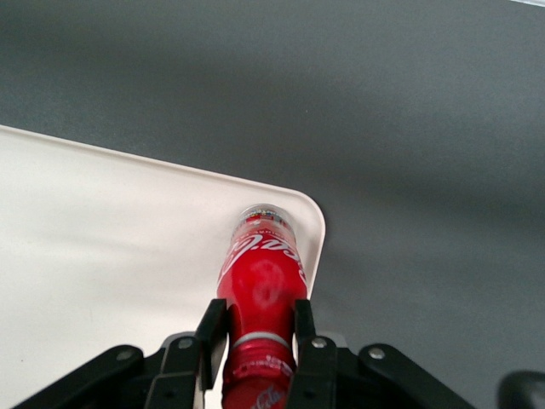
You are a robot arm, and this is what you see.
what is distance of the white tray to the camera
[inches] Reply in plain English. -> Its depth is about 11 inches.
